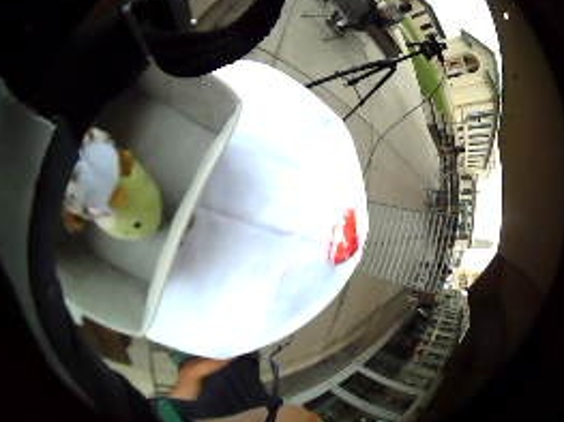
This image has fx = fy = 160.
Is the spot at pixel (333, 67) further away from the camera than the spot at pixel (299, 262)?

yep

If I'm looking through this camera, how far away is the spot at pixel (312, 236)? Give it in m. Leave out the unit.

0.45

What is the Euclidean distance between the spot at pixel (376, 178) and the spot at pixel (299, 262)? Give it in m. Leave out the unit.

1.81

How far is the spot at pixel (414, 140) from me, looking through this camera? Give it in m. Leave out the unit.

2.34

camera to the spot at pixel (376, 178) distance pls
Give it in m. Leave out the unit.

1.78

